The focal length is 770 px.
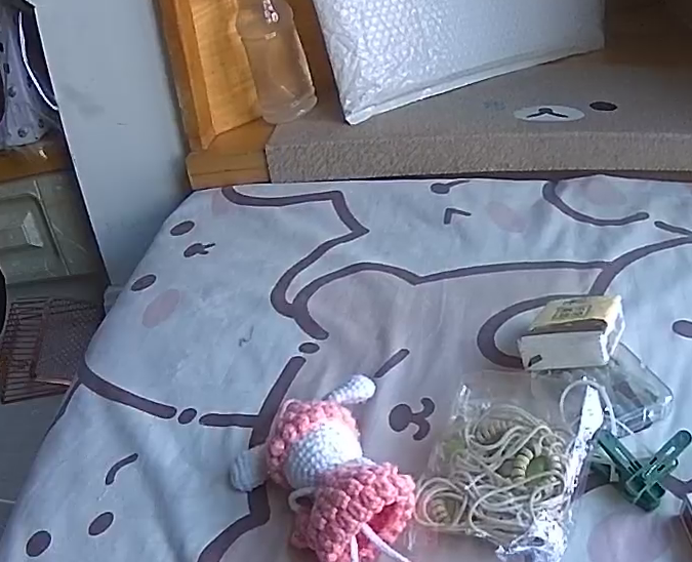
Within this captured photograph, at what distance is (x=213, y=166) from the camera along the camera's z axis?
2.486 ft

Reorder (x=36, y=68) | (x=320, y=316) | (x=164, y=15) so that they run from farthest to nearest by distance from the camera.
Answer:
(x=36, y=68)
(x=164, y=15)
(x=320, y=316)

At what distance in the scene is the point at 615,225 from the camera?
63.2cm

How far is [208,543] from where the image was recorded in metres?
0.412

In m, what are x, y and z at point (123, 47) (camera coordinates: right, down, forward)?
(-0.224, -0.237, 0.718)

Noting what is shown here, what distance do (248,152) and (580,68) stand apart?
15.60 inches

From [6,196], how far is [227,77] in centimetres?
32.3

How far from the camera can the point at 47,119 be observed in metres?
0.787

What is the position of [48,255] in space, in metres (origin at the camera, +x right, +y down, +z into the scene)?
(-0.375, -0.044, 0.918)

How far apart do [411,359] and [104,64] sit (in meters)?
0.454

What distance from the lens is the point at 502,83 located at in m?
0.815

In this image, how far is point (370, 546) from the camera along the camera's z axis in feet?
1.247

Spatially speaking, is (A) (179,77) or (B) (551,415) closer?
(B) (551,415)

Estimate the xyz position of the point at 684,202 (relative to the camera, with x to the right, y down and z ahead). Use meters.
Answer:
(0.306, -0.081, 0.656)

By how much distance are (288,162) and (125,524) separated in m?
0.409

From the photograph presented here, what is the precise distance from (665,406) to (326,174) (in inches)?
16.11

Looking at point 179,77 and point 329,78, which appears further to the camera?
point 329,78

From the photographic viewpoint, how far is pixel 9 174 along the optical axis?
83.6cm

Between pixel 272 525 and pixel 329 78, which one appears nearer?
pixel 272 525

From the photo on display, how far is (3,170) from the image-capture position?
0.834 m

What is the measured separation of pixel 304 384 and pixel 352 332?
0.059 metres

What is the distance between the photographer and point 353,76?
2.445 feet

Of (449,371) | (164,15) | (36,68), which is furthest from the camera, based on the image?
(36,68)
